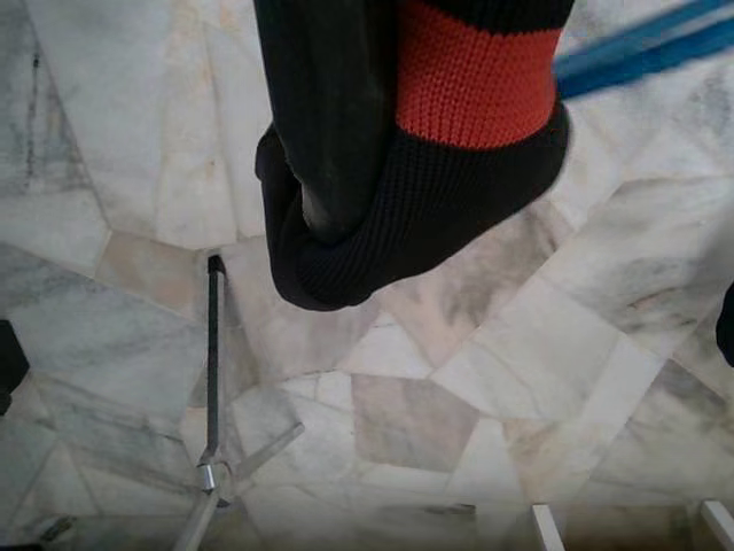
How much farther from the camera is the spot at pixel (609,377) than the spot at pixel (166,85), in millimetres? Leave out the unit. -> 214
Now determine: the spot at pixel (627,225) or the spot at pixel (116,354), which is farther from the camera? -> spot at pixel (116,354)
What's the distance to the spot at pixel (20,269) from the camera position, in millimetres? Leave out the unit. -> 849
Does the spot at pixel (88,195) lie farther from the camera than the spot at pixel (75,462)? Write 1 for yes and 0 for no. -> 0
